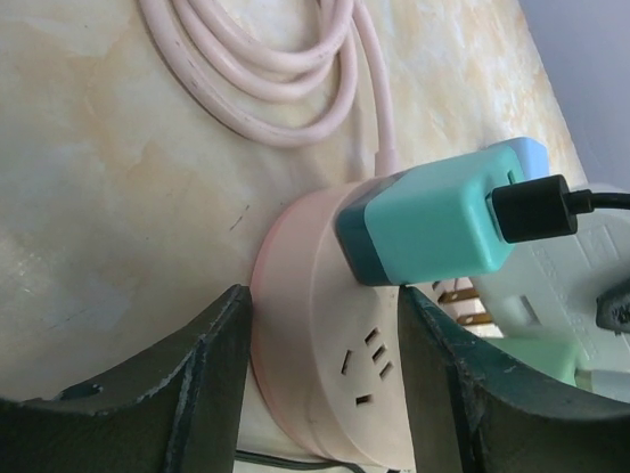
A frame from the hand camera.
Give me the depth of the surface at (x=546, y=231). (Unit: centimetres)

12.2

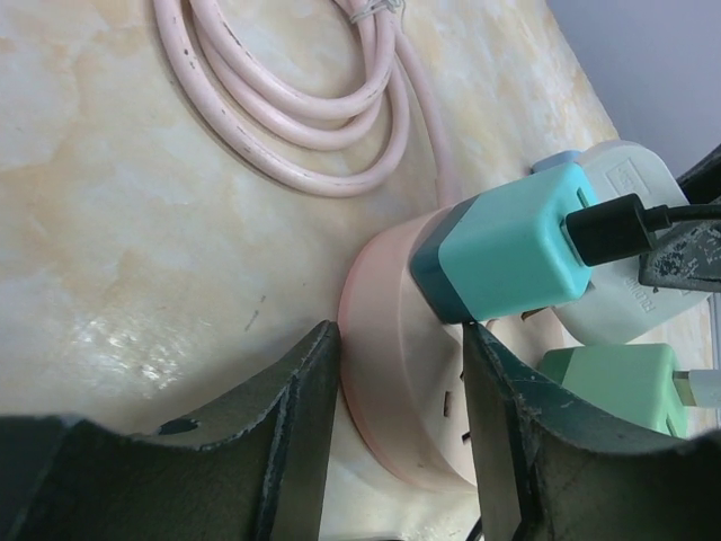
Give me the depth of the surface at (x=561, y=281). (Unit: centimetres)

12.0

